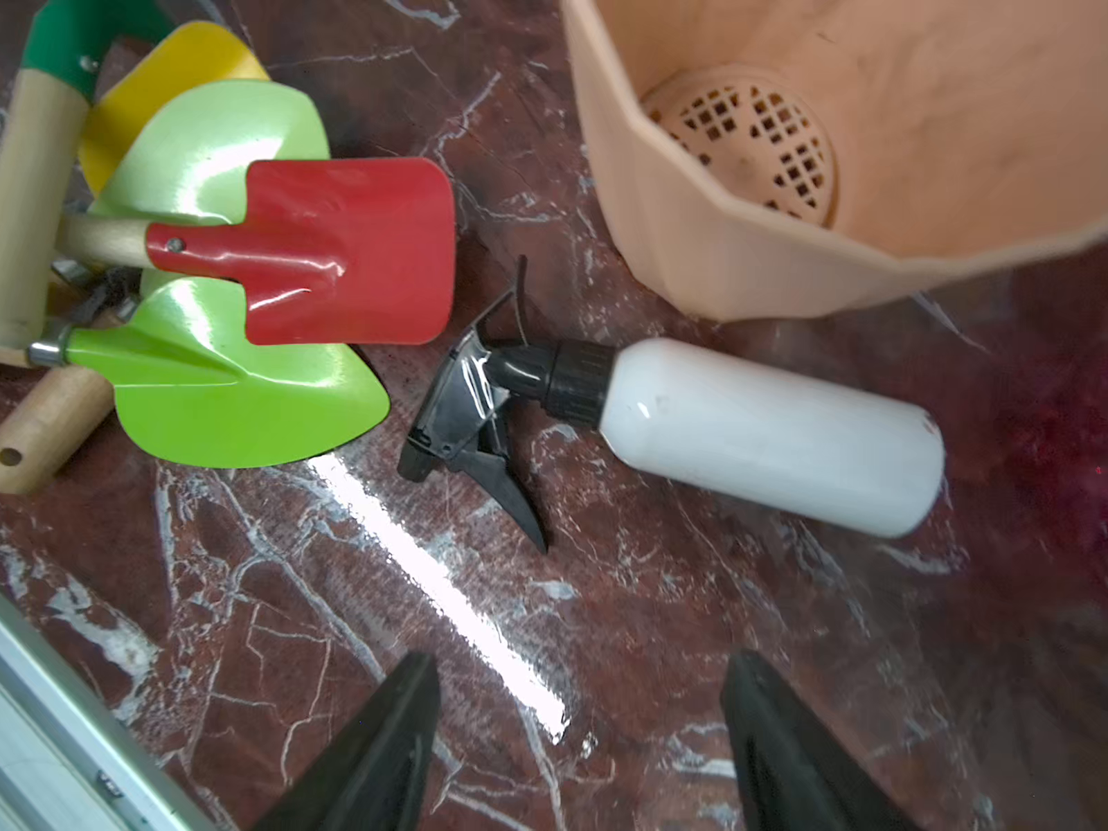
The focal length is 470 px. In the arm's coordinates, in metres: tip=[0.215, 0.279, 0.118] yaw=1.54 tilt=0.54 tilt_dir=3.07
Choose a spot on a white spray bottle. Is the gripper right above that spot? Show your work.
White spray bottle: at (767, 435)
Going straight down, the gripper lands at: (576, 553)
Offset right in the image: about 0.066 m
Offset up in the image: about 0.048 m
Image right, in the arm's axes = (cos(yaw), sin(yaw)) = (cos(1.54), sin(1.54)) = (0.031, 1.000)
Image up, in the arm's axes = (-sin(yaw), cos(yaw)) = (-1.000, 0.031)
Move = offset right * image right + offset up * image up = 0.066 * (0.031, 1.000) + 0.048 * (-1.000, 0.031) = (-0.046, 0.067) m
Target = tip + move = (0.215, 0.279) + (-0.046, 0.067) = (0.169, 0.346) m
Distance to move = sqrt((-0.046)^2 + 0.067^2) = 0.081 m
Lined up (within 0.02 m)? 0.081 >= 0.02, so no
